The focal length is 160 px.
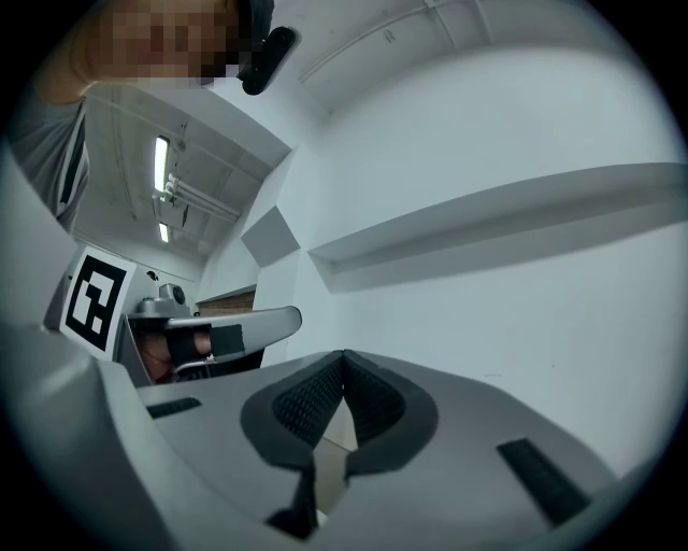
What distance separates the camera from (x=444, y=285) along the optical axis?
451mm

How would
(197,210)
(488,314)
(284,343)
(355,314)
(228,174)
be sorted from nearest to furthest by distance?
(488,314), (284,343), (355,314), (228,174), (197,210)

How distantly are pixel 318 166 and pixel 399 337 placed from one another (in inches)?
37.98

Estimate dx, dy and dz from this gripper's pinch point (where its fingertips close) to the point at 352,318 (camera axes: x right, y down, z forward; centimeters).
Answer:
(4.0, 12.1, 52.0)

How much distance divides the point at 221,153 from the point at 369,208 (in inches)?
95.03

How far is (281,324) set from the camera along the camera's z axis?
0.127m

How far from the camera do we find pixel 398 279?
0.555m

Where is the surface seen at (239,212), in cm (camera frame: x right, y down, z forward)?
(-170.3, -99.9, 228.5)

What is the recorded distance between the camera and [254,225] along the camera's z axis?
693mm

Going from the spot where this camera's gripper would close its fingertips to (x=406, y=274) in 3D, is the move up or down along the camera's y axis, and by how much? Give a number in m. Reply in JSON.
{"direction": "up", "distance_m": 0.049}

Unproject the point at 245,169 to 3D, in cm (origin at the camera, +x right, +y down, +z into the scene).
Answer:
(-132.3, -140.9, 177.1)

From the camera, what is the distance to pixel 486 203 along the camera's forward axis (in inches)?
13.04

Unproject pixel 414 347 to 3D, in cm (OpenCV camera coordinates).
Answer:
(21.8, 22.6, 45.3)

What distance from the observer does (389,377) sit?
0.238 ft

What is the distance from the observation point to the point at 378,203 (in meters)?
0.495

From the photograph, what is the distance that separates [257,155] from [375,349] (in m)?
1.219

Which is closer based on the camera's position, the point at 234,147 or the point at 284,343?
the point at 284,343

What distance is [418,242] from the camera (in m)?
0.540

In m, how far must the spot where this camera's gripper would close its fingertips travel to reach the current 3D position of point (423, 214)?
0.441

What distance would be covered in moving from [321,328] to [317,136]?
1341 mm

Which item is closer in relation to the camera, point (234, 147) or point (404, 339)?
point (404, 339)

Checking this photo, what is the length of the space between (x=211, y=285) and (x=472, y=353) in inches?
124.96

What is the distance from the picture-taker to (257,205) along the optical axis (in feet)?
2.611

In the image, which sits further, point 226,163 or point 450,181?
point 226,163

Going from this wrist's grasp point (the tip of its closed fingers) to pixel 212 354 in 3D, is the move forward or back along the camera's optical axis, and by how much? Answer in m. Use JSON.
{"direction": "back", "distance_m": 0.024}

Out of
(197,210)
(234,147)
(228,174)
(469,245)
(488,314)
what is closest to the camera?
(488,314)

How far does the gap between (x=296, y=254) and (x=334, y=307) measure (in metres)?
0.278
